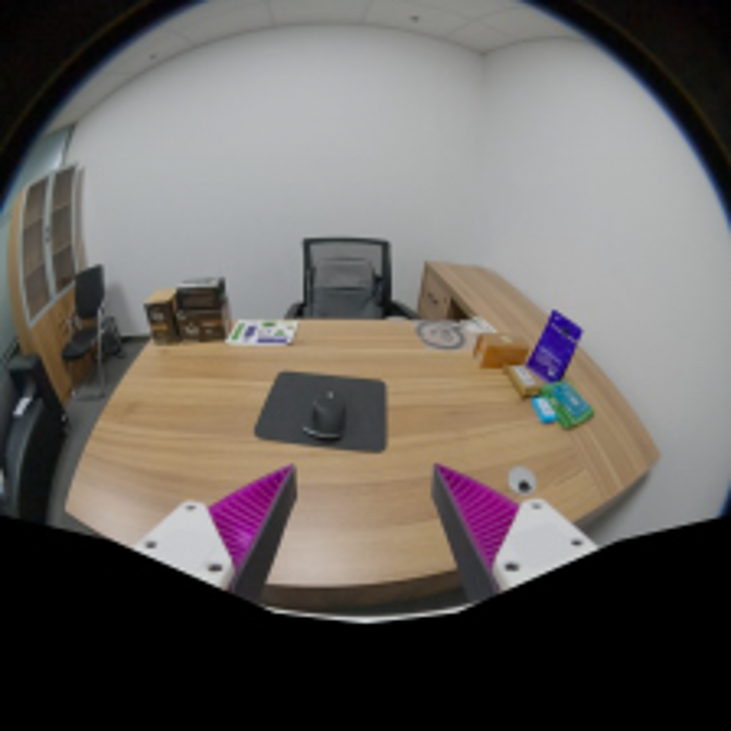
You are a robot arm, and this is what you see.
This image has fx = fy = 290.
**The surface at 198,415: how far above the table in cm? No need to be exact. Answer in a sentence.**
It's 0 centimetres up.

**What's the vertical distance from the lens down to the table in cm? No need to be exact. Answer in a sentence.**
The camera is at 43 centimetres.

